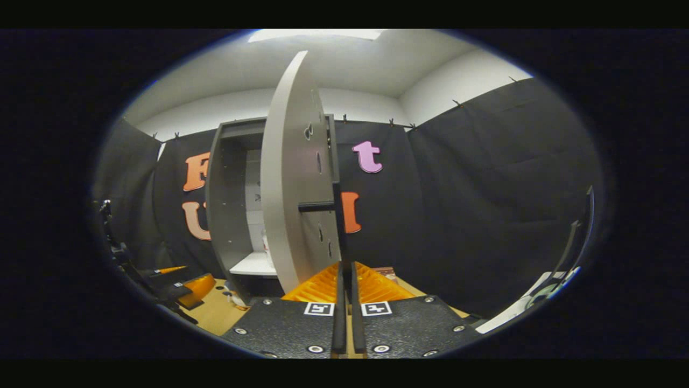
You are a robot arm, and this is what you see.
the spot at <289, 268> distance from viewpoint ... 8.5 cm
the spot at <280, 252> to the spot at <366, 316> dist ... 5.8 cm
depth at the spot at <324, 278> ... 9.3 cm
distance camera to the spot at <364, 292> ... 7.6 cm
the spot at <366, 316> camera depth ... 4.8 cm
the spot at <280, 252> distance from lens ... 8.4 cm
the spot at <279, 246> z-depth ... 8.4 cm
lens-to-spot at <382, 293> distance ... 7.1 cm
